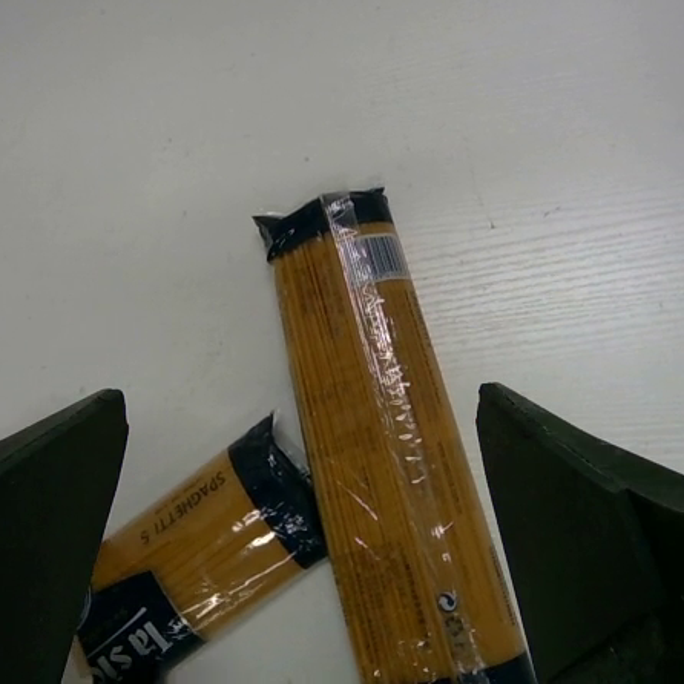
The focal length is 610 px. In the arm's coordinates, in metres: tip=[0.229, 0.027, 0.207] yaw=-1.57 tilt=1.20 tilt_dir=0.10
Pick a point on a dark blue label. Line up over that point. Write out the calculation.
Dark blue label: pixel (132, 634)
Where the gripper would land: (392, 455)
Error right in the picture: about -0.137 m
Error up in the picture: about -0.084 m
Picture right, in the arm's axes = (cos(yaw), sin(yaw)) = (cos(-1.57), sin(-1.57)) = (0.001, -1.000)
Picture up, in the arm's axes = (-sin(yaw), cos(yaw)) = (1.000, 0.001)
Move = error right * picture right + error up * picture up = -0.137 * (0.001, -1.000) + (-0.084) * (1.000, 0.001) = (-0.084, 0.137) m
Goal = tip + move = (0.229, 0.027) + (-0.084, 0.137) = (0.145, 0.164) m
Length of the move = sqrt((-0.084)^2 + 0.137^2) = 0.161 m
Lined up before moving (within 0.02 m)? 0.161 >= 0.02, so no
